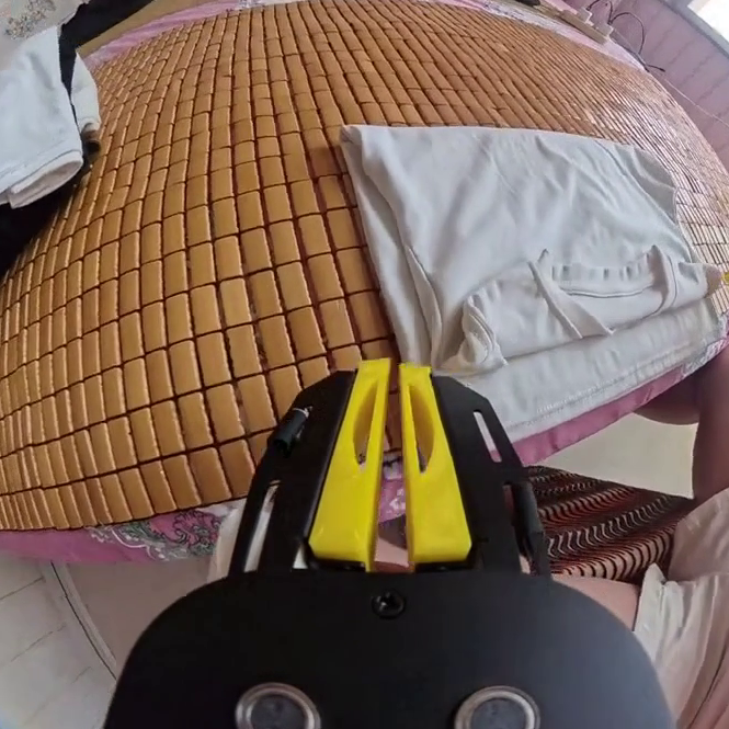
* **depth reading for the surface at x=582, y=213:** 10.1 inches
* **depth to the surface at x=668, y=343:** 9.5 inches
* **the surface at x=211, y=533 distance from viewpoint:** 7.9 inches
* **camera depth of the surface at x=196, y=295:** 8.5 inches
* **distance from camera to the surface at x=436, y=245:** 9.4 inches
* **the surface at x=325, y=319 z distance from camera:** 8.8 inches
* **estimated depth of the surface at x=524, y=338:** 9.0 inches
